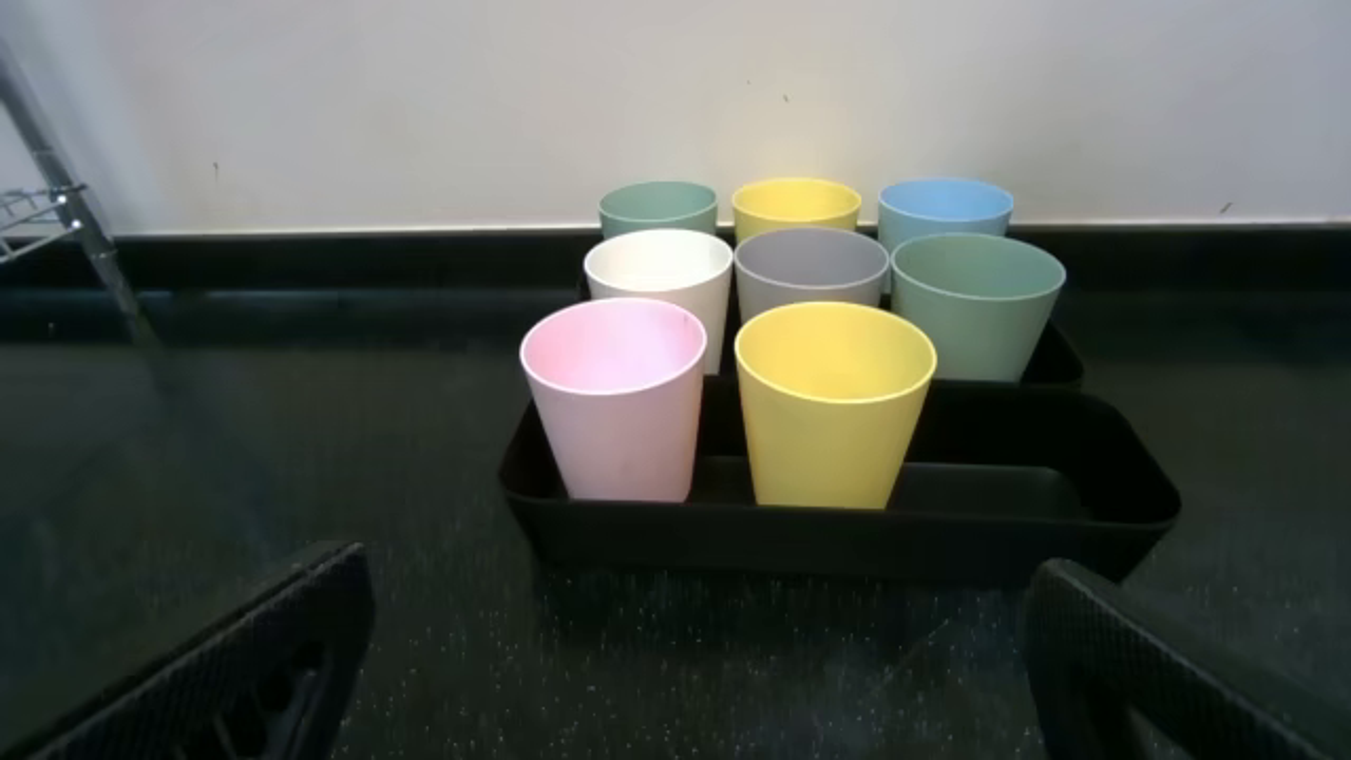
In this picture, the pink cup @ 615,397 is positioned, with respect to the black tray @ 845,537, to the left.
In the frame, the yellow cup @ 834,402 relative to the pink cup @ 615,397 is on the right.
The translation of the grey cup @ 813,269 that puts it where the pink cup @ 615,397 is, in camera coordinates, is 0.097 m left, 0.065 m down and 0.116 m back.
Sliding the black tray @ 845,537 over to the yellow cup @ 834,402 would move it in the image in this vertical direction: up.
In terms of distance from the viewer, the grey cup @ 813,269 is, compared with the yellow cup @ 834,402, farther.
